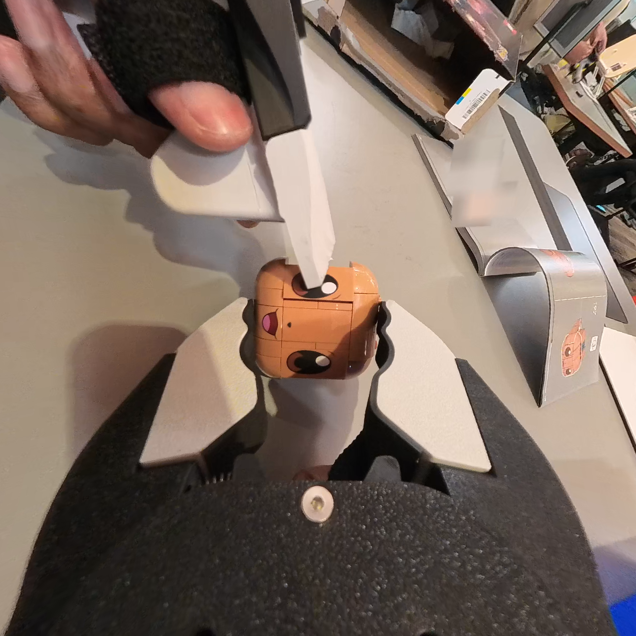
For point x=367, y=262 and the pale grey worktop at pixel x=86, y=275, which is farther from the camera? point x=367, y=262
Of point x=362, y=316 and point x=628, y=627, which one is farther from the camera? point x=628, y=627
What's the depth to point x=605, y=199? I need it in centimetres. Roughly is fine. 287
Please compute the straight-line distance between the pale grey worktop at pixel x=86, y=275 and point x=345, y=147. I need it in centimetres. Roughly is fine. 24
